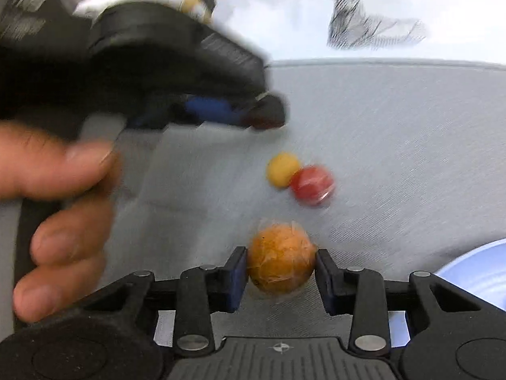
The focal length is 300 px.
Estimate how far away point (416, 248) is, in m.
0.18
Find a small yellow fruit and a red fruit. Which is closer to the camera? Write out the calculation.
Small yellow fruit: pixel (281, 168), depth ≈ 23.1 cm
Red fruit: pixel (312, 184), depth ≈ 20.9 cm
Depths: 20.9 < 23.1
Closer to the camera: red fruit
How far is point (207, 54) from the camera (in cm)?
10.7
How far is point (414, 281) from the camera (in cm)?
8.4
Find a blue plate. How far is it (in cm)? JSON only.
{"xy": [500, 271], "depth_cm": 13.9}
